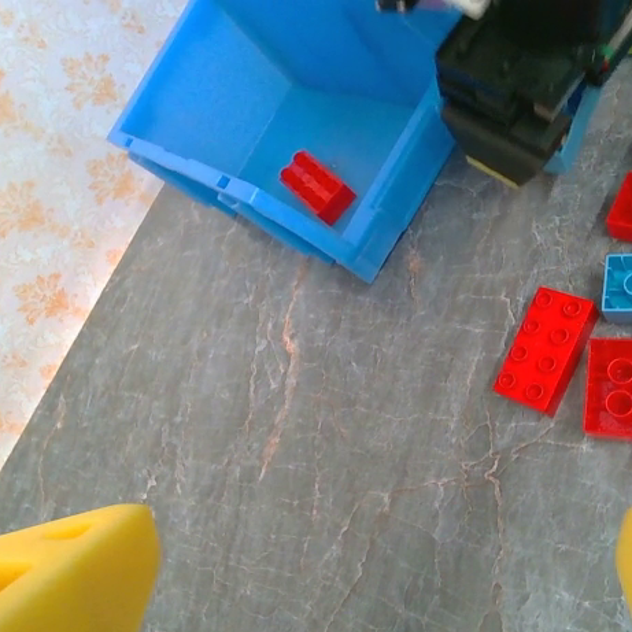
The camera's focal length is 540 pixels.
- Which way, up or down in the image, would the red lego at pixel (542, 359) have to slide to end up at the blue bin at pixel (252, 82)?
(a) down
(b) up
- (b)
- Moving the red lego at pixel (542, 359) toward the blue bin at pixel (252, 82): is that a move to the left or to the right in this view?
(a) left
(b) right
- (a)
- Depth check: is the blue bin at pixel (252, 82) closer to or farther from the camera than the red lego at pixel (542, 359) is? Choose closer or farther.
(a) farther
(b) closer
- (a)
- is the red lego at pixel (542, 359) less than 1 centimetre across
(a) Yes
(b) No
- (b)
